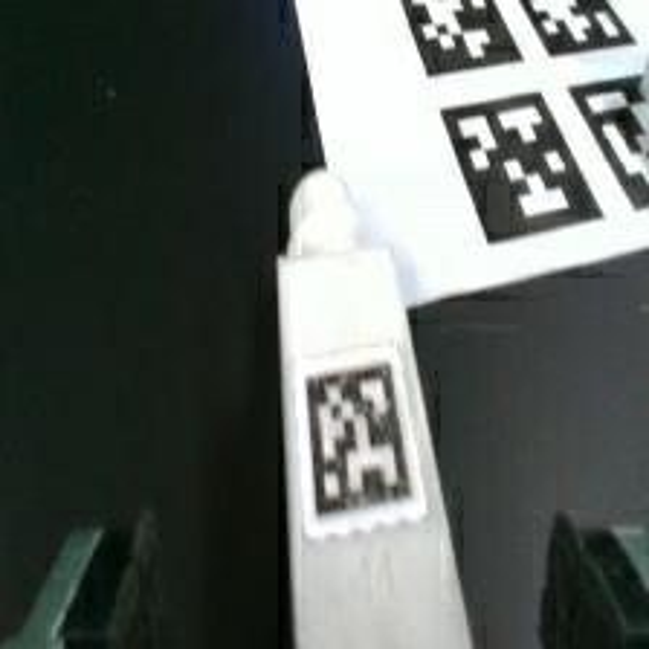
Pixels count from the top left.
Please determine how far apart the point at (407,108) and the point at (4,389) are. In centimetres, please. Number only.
15.4
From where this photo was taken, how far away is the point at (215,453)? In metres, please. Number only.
0.126
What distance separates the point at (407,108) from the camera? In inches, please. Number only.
7.6
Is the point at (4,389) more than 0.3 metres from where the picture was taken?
no
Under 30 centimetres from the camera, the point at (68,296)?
yes
